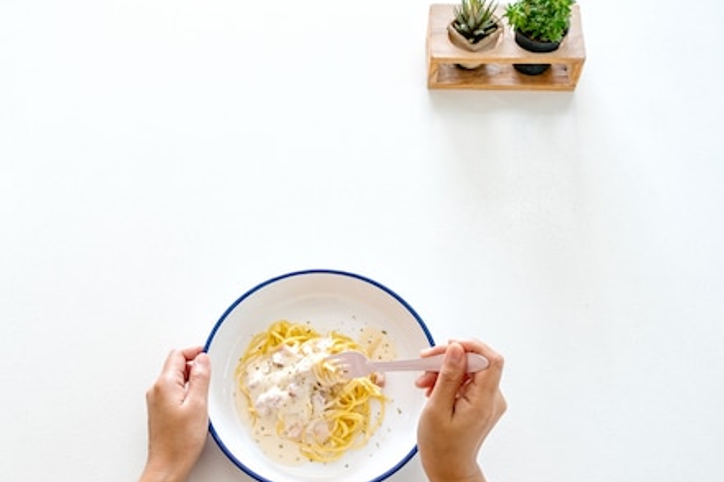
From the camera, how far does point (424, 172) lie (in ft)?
4.07

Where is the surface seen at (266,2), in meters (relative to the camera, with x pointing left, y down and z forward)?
(0.19, -0.48, 1.38)

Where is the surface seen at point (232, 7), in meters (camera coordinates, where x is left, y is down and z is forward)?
(0.26, -0.47, 1.38)

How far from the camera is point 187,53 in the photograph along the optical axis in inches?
52.5

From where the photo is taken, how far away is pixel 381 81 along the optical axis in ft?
4.32

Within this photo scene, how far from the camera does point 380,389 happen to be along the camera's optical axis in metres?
1.06

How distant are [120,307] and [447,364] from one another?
1.87ft

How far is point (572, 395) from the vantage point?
110 cm

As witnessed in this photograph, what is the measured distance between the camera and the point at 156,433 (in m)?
0.99

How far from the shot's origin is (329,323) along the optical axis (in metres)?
1.11

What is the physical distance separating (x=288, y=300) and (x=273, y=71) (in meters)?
0.48

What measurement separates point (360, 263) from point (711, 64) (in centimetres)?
77

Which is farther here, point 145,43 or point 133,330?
point 145,43

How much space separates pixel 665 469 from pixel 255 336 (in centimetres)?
67

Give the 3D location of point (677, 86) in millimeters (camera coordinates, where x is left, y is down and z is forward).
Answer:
(-583, -286, 1325)

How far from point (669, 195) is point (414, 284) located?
0.48 m

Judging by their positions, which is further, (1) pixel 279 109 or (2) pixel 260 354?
(1) pixel 279 109

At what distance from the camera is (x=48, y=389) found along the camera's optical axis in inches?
42.3

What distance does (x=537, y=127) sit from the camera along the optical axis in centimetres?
128

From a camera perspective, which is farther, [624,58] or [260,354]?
[624,58]

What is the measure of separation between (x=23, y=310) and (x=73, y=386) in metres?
0.17
